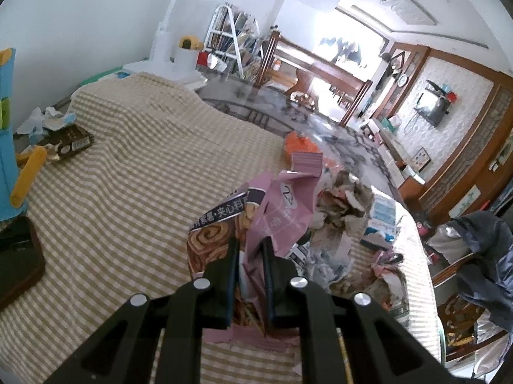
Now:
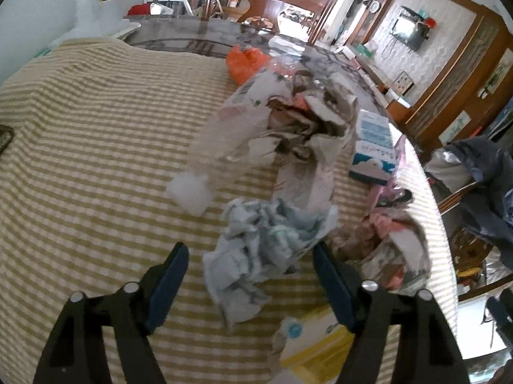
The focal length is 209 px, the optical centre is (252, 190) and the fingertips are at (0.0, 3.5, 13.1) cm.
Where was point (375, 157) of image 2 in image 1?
[381, 231]
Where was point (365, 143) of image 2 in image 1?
[375, 220]
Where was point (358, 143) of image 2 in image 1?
[369, 221]
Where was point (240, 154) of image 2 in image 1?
[298, 218]
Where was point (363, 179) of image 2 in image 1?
[370, 246]
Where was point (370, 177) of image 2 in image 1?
[375, 245]
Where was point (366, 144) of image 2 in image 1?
[375, 220]
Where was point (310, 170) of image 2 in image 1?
[338, 235]
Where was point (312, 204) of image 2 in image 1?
[337, 256]
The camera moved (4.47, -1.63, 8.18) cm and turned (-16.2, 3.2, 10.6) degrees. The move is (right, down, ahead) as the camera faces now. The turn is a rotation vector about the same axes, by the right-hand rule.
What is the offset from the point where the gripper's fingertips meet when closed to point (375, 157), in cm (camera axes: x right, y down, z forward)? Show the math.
Same point in image 1: (381, 231)
Lens distortion: too large to triangulate
Depth ≈ 19.3 cm
Right of the camera ≈ 13.2 cm
Down from the camera ≈ -3.5 cm
Offset = (right, down, depth) - fingertips = (13.2, -3.5, 19.3) - (0.0, 3.5, 13.1) = (13.2, -7.0, 6.2) cm
Is that point where the fingertips would close? no
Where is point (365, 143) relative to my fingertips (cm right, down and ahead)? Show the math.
Same point in image 1: (375, 220)
Lens distortion: too large to triangulate
Depth ≈ 20.9 cm
Right of the camera ≈ 12.9 cm
Down from the camera ≈ -5.5 cm
Offset = (right, down, depth) - fingertips = (12.9, -5.5, 20.9) - (0.0, 3.5, 13.1) = (12.9, -9.0, 7.8) cm
Is that point where the fingertips would close? no
